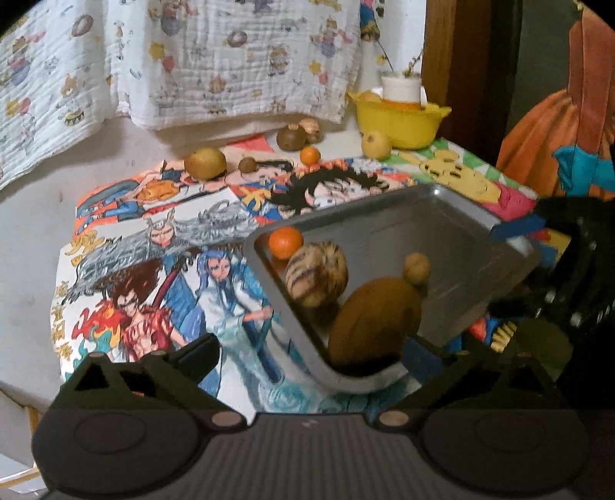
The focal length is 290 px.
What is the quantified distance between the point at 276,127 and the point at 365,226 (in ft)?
1.08

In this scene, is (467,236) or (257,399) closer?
(257,399)

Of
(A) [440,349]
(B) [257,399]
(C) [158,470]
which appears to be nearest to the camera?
(C) [158,470]

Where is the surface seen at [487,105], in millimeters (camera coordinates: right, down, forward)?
(510, -463, 604)

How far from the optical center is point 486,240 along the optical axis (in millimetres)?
304

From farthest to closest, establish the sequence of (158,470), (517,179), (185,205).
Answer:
(517,179) > (185,205) > (158,470)

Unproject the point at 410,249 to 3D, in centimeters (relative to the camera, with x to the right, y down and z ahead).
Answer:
(10.7, -1.8, 29.2)

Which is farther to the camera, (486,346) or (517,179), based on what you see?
(517,179)

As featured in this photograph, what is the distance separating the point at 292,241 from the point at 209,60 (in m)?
0.35

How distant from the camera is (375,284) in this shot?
18.5 cm

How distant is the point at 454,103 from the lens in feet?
1.83

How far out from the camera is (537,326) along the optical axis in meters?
0.21

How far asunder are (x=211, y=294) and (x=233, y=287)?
2.1cm

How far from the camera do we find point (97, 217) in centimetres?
32.1

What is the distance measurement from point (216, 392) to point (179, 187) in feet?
1.10

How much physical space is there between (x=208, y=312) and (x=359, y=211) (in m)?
0.21

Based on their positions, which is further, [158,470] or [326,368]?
[326,368]

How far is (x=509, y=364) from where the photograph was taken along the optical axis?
0.08m

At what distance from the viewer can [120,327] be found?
0.20 meters

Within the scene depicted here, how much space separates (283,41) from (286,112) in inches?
5.73

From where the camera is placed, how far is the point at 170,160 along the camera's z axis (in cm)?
44.2

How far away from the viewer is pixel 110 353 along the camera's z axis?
18.3 centimetres

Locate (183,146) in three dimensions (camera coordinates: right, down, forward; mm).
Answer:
(-225, -211, 434)
